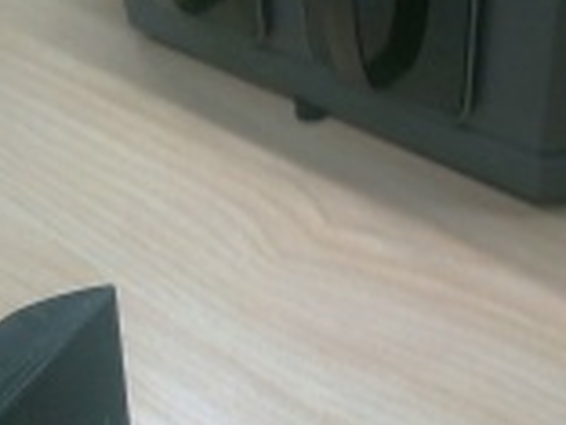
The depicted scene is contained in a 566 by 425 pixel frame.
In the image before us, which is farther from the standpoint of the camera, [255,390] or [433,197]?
[433,197]

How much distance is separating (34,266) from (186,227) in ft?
0.197

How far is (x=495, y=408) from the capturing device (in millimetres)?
244

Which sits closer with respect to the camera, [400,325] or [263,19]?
[400,325]

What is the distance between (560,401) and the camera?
243 millimetres

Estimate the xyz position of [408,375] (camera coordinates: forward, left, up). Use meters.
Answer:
(0.259, -0.042, -0.055)

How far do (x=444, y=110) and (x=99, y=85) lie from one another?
0.196 metres

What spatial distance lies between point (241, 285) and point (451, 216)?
0.296ft

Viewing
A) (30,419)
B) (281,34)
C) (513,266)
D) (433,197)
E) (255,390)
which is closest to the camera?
(30,419)

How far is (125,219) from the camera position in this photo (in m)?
0.338

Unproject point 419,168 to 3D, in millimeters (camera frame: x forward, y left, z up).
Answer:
(345, -60, 19)

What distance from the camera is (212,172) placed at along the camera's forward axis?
0.357m

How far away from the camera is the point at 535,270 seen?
0.951ft

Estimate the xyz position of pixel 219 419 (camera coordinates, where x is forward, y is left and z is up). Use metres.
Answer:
(0.254, 0.020, -0.067)

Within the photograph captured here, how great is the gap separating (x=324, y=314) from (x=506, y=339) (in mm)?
65

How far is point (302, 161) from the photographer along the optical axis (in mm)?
357

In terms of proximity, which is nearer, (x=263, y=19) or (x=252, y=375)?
(x=252, y=375)

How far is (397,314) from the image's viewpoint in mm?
280

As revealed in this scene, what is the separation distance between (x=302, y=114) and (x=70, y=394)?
11.80 inches

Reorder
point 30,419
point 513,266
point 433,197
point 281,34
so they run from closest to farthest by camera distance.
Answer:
point 30,419 → point 513,266 → point 433,197 → point 281,34

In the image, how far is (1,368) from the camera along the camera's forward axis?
80 millimetres

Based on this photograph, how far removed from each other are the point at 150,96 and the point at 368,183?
13.3cm

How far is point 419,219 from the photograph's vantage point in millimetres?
319
